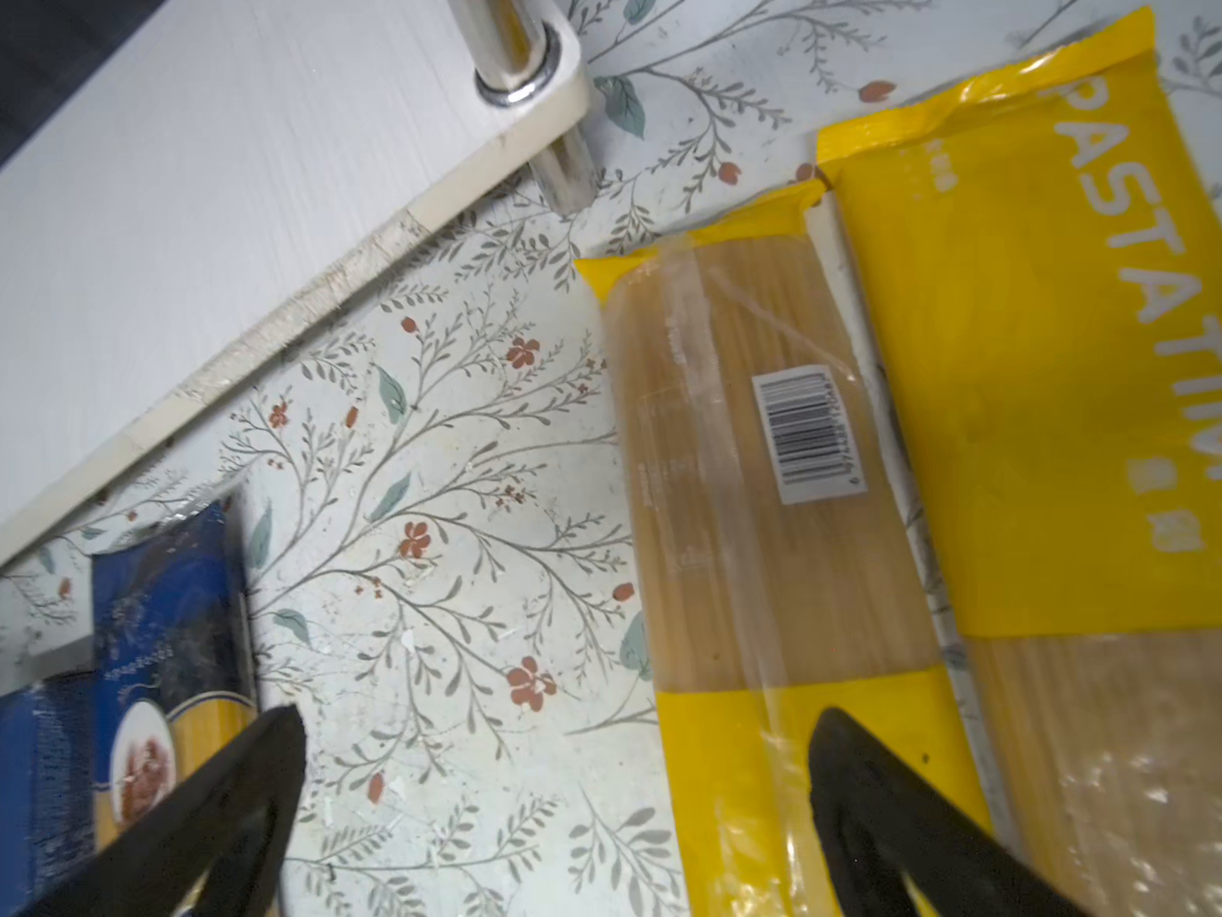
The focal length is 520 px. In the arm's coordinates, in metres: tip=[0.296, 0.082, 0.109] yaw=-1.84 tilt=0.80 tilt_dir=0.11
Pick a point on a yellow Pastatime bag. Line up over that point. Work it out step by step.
Yellow Pastatime bag: at (1117, 450)
Going straight down, the gripper lands at: (651, 665)
Error right in the image ~ 0.126 m
Error up in the image ~ 0.055 m
Image right, in the arm's axes = (cos(yaw), sin(yaw)) = (cos(-1.84), sin(-1.84)) = (-0.266, -0.964)
Image up, in the arm's axes = (-sin(yaw), cos(yaw)) = (0.964, -0.266)
Move = error right * image right + error up * image up = 0.126 * (-0.266, -0.964) + 0.055 * (0.964, -0.266) = (0.020, -0.136) m
New position = tip + move = (0.296, 0.082) + (0.020, -0.136) = (0.316, -0.054) m
Length of the move = sqrt(0.020**2 + (-0.136)**2) = 0.137 m
Lined up to begin with (within 0.02 m)? 0.137 >= 0.02, so no
